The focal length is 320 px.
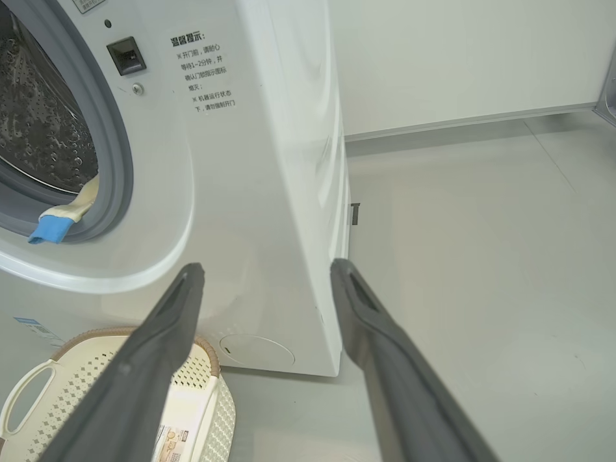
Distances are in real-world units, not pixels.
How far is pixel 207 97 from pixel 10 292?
1.624ft

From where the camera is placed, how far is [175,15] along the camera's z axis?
16.5 cm

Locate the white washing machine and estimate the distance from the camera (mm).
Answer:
[256,192], 242 mm

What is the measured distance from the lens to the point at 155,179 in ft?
0.895

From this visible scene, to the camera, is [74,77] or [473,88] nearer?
[74,77]

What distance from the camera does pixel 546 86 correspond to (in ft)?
2.310

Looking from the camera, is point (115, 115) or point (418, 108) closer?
point (115, 115)

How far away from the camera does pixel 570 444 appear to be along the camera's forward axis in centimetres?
38.3

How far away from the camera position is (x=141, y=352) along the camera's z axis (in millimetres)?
67

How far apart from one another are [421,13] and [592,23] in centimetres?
31.8

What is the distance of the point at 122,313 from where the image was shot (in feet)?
1.373

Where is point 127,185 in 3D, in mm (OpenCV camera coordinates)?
(-173, -44, 282)

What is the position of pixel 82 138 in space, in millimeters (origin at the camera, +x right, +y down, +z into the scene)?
(-318, -131, 406)

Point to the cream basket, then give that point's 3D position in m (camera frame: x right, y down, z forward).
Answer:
(49, 386), at (-0.380, 0.231, 0.414)

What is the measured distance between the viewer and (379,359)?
0.076 m

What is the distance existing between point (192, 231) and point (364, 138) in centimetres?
62.1

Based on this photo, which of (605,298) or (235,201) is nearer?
(235,201)

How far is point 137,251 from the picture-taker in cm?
34.7

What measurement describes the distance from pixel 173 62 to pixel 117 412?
193mm
